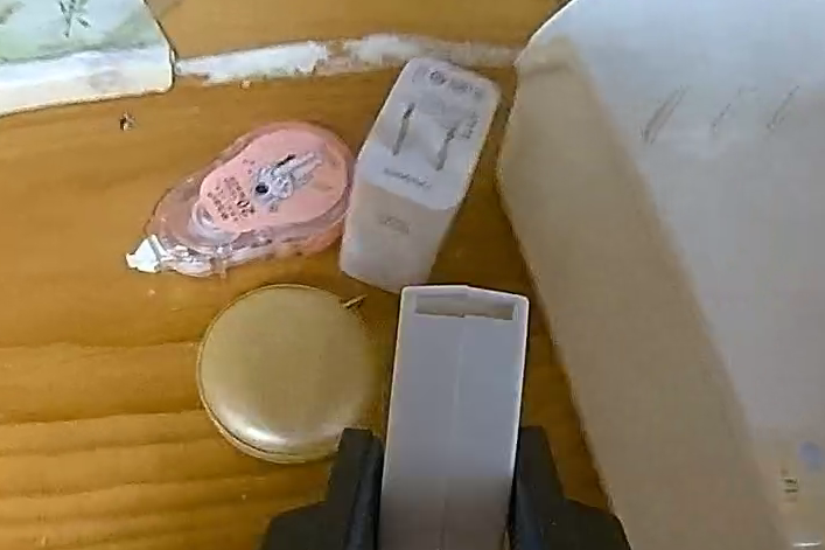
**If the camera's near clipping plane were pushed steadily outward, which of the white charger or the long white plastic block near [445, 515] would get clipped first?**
The long white plastic block.

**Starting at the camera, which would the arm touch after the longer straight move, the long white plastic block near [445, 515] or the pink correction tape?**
The pink correction tape.

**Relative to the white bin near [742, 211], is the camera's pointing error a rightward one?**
No.

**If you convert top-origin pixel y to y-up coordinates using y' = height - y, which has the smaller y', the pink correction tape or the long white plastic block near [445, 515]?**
The long white plastic block.

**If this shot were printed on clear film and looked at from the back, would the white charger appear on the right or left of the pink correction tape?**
Left.

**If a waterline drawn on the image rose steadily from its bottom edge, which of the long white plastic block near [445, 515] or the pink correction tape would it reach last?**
The pink correction tape.

